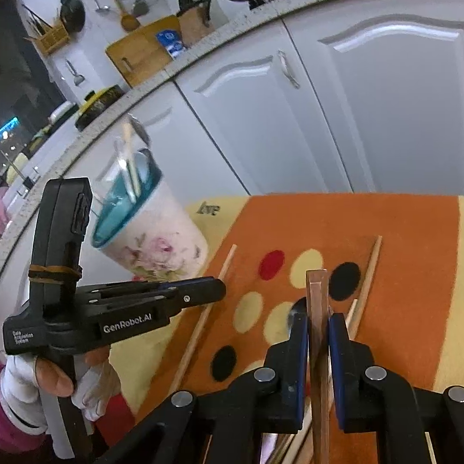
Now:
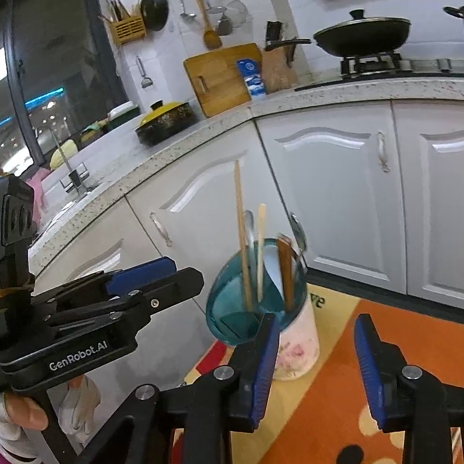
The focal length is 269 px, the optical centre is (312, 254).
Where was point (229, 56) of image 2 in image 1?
[148, 33]
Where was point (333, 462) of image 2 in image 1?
[209, 369]
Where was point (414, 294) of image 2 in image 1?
hidden
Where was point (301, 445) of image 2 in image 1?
[183, 353]
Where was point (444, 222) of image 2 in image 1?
[371, 123]
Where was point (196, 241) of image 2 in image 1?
hidden
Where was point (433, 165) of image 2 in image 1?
[340, 68]
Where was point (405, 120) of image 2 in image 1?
[300, 31]
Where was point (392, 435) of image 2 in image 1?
[267, 329]
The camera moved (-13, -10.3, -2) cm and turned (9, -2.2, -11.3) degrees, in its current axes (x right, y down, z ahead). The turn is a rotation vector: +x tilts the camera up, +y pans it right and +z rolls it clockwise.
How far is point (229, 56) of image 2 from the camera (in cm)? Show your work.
Match in image 1: (148, 33)
Lens distortion: too large to triangulate
Depth ≈ 85.7 cm
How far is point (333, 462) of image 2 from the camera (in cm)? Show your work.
Match in image 1: (209, 369)
Lens distortion: too large to triangulate
Depth ≈ 22.2 cm
